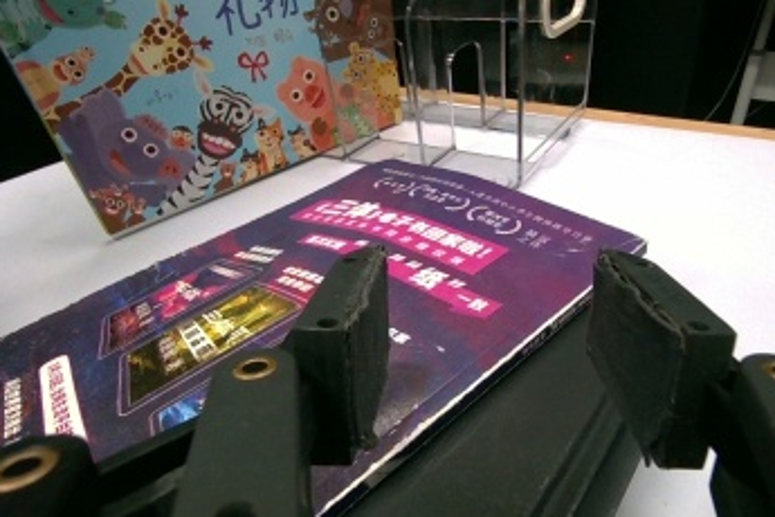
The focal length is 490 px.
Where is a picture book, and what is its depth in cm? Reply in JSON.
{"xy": [187, 93], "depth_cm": 33.9}
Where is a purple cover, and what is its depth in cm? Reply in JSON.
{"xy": [95, 376], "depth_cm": 17.7}
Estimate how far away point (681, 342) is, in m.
0.071
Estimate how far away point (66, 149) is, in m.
0.302
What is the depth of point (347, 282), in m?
0.091
